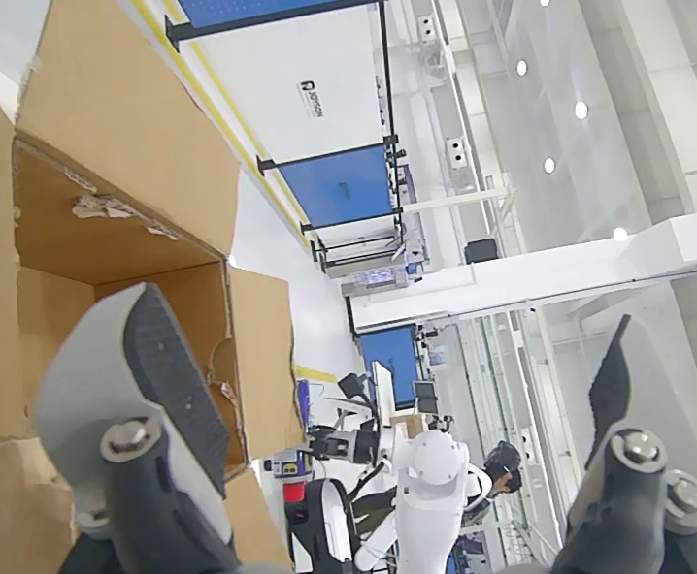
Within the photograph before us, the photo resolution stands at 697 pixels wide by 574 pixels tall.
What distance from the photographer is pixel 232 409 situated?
52.2cm

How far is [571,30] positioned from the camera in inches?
220.58

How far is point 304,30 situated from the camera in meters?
2.537

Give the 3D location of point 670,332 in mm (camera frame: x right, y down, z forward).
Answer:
(3809, 537, 5087)

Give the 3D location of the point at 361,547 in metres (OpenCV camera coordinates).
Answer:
(0.082, 1.671, 2.897)

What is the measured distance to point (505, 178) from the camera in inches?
270.84

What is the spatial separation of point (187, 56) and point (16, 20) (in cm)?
133.7

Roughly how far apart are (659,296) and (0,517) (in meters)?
6.352

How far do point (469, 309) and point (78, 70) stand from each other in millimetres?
5674

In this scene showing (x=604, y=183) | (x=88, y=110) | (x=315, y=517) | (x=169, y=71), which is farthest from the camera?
(x=604, y=183)

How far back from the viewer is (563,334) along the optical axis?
21.649 ft

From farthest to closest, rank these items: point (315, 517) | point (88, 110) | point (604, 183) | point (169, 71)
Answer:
1. point (604, 183)
2. point (315, 517)
3. point (169, 71)
4. point (88, 110)

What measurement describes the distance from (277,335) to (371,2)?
7.642ft

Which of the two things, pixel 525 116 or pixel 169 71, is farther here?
pixel 525 116

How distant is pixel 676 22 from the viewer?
4618mm

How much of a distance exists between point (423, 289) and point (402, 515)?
519.9 centimetres

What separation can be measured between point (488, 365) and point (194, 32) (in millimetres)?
5919

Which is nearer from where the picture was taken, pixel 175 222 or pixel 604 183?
pixel 175 222

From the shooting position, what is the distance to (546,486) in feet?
20.716

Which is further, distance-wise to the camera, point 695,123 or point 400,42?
point 400,42

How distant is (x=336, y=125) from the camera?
10.896 feet

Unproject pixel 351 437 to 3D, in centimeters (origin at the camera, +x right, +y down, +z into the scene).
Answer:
(0.7, 24.4, 74.5)

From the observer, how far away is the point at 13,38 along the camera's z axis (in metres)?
1.390
